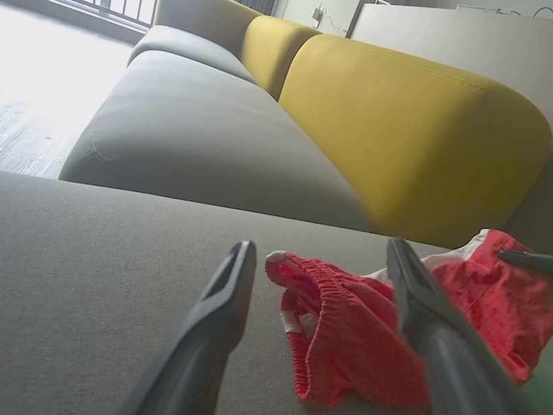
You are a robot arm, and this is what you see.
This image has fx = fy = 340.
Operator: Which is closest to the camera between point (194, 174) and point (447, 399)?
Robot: Point (447, 399), it seems.
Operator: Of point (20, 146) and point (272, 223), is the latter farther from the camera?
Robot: no
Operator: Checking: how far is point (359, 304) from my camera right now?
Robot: The camera is 21.5 centimeters from point (359, 304).
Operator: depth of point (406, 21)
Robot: Approximately 124.7 centimeters.
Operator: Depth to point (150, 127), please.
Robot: Roughly 61.4 centimeters.
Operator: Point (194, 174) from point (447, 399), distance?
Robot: Approximately 55.3 centimeters.
